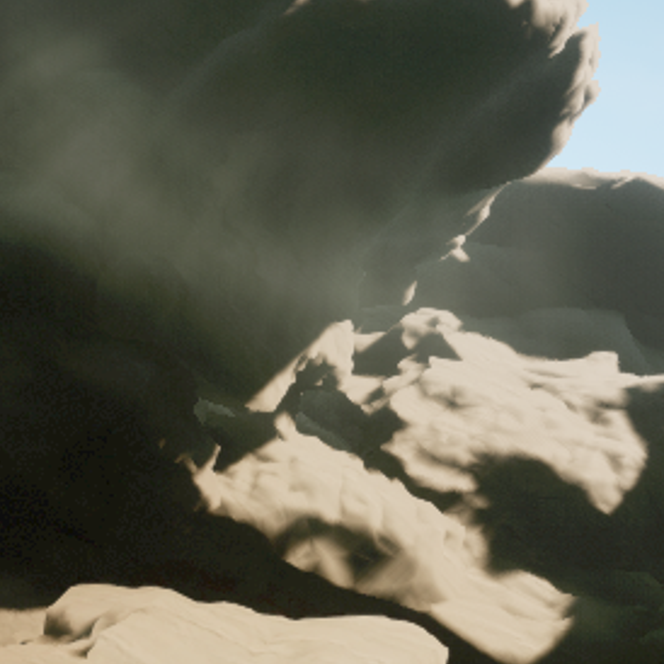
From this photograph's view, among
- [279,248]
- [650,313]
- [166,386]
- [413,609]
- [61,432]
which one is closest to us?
[61,432]

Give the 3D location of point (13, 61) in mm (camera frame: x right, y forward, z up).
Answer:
(-17493, 41382, 14662)

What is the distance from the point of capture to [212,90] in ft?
131

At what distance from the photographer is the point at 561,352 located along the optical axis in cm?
5946

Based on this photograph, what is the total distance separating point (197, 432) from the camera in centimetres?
3660

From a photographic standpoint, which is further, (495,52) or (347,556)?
(495,52)

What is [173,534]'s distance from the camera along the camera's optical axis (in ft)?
120

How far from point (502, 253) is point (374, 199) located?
31675mm

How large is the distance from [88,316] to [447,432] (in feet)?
70.5

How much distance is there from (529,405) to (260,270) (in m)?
19.7

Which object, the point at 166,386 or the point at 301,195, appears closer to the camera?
the point at 166,386

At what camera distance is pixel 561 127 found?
46965mm

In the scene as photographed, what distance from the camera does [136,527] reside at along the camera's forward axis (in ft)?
117

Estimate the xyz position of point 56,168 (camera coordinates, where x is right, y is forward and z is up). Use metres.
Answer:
(-15.06, 41.10, 8.85)

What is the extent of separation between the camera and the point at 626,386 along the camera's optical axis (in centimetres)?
5279

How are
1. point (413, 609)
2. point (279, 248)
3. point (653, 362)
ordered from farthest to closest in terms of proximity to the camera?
point (653, 362) → point (279, 248) → point (413, 609)

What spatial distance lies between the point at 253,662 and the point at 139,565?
15825mm

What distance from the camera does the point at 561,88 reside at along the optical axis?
1810 inches

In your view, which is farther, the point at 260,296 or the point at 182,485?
the point at 260,296

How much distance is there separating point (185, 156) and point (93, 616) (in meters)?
24.0

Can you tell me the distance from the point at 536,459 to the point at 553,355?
1438cm

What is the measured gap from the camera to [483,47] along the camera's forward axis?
1617 inches

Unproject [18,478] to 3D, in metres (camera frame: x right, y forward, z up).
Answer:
(-12.83, 29.50, -5.94)
